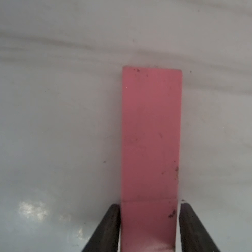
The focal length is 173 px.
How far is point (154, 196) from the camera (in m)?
0.082
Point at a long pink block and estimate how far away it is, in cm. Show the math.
Position in the image: (151, 137)
Edge pixels: (121, 170), (178, 171)
Size in pixels = √((178 - 121)² + (171 - 170)²) = 57 px
Physical size ≈ 2.7 cm
Depth = focal length · physical size / size in pixels = 173 · 2.7 / 57 = 8.2 cm
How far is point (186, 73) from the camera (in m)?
0.096
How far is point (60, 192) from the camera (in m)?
0.091
